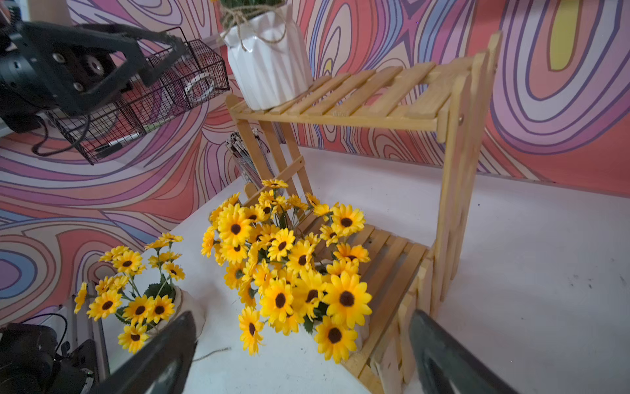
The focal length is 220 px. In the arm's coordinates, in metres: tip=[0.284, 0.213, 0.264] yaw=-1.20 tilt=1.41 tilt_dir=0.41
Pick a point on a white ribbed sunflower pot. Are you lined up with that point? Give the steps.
White ribbed sunflower pot: pixel (270, 67)
Where the gripper would land if lowered straight down: below the image
Offset right in the image ≈ -0.022 m
Offset up in the image ≈ 0.220 m
Image right, in the arm's axes = (cos(yaw), sin(yaw)) = (cos(-1.20), sin(-1.20)) = (0.362, -0.932)
Image up, in the arm's axes = (-sin(yaw), cos(yaw)) = (0.932, 0.362)
Move = offset right × image right + offset up × image up = -0.022 × (0.362, -0.932) + 0.220 × (0.932, 0.362) = (0.197, 0.100) m
Goal = tip + move = (0.284, 0.213) + (0.197, 0.100) = (0.481, 0.313) m
Length of the move = √(0.197² + 0.100²) = 0.221 m
Lined up (within 0.02 m)? 0.221 ≥ 0.02, so no
